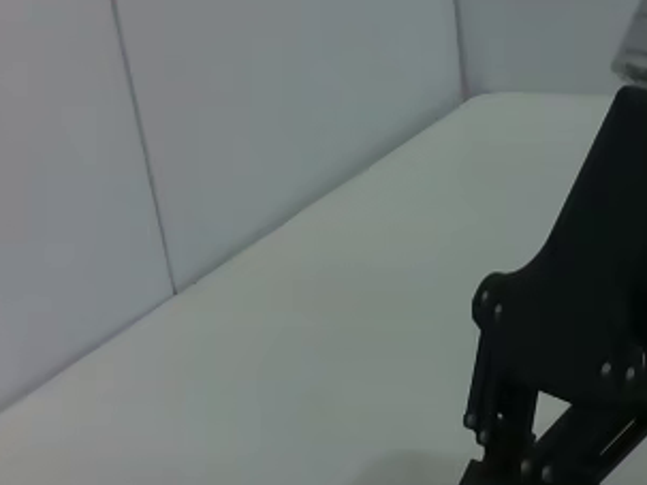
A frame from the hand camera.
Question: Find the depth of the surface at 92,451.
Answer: 58 centimeters

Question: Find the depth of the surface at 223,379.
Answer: 63 centimeters

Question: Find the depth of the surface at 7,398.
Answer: 63 centimeters

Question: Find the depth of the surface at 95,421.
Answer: 61 centimeters

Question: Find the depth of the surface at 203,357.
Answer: 65 centimeters

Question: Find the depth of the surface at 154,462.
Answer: 56 centimeters

